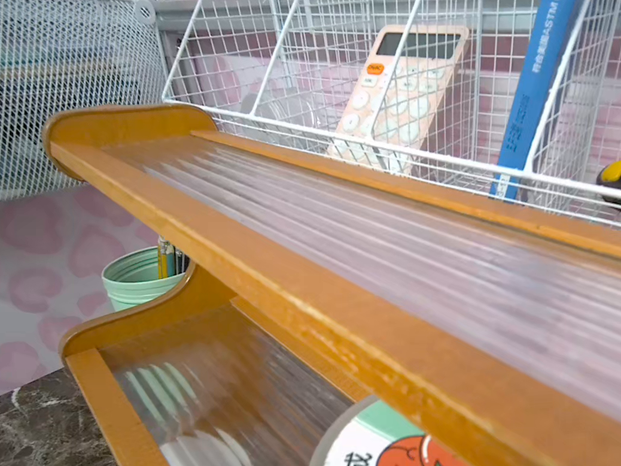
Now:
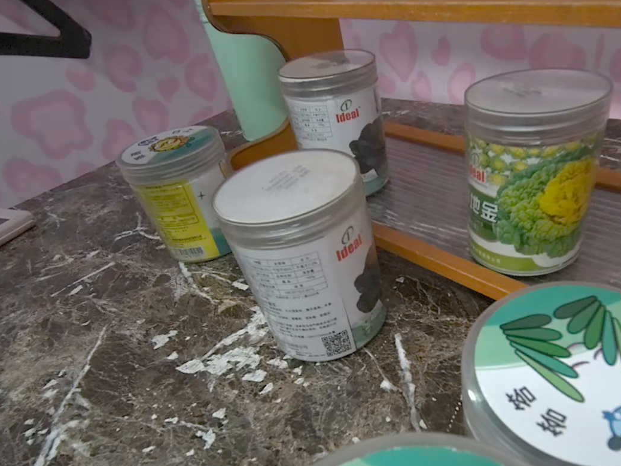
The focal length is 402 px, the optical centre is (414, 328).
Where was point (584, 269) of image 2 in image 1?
out of view
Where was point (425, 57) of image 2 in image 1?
hidden
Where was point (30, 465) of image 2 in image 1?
out of view
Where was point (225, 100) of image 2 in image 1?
hidden
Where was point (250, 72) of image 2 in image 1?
hidden
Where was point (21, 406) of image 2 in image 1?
out of view
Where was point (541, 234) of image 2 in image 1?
out of view
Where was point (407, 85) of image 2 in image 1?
hidden
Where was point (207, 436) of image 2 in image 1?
out of view
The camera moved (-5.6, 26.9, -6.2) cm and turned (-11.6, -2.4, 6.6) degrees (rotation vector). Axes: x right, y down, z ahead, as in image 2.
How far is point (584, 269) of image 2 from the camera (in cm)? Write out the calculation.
In image 1: out of view, so can't triangulate
Depth ≈ 29.2 cm
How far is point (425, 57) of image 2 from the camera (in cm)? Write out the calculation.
In image 1: hidden, so can't triangulate
Depth ≈ 63.1 cm
